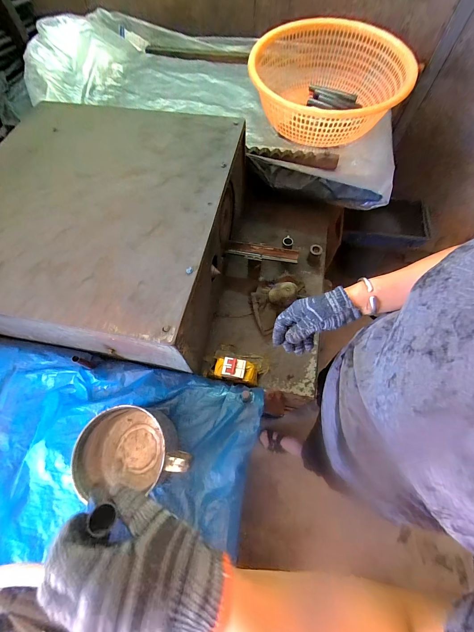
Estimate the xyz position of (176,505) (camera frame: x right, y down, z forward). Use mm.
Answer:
(-102, 319, 425)

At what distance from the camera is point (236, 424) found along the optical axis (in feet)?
1.518

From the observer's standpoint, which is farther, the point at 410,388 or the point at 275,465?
the point at 275,465

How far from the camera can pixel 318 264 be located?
68.7 cm

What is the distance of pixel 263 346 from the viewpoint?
1.963ft

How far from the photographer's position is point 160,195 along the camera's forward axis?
494 millimetres

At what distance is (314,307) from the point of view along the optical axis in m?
0.401

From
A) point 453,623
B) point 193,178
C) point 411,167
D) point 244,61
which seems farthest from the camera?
point 411,167

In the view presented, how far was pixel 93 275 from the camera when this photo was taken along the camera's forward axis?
1.392ft

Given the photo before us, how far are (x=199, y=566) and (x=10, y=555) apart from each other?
0.424 m

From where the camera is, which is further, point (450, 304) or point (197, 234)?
point (197, 234)

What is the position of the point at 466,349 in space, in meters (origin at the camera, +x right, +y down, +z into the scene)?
(0.180, 0.026, 0.198)

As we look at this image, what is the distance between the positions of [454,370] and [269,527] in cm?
112.9

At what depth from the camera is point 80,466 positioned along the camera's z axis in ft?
1.243

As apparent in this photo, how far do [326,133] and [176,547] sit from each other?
2.681 feet

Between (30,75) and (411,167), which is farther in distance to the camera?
(411,167)

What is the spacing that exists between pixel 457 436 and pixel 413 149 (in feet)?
3.908

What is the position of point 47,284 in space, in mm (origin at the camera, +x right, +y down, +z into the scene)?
(-313, -53, 416)

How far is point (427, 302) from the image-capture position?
0.248 meters

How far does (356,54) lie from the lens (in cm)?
73.2

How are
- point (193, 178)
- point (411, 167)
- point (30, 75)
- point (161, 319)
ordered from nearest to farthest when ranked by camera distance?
point (161, 319), point (193, 178), point (30, 75), point (411, 167)

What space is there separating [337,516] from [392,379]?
112.6 centimetres

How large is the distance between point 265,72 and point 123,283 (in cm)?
84.3
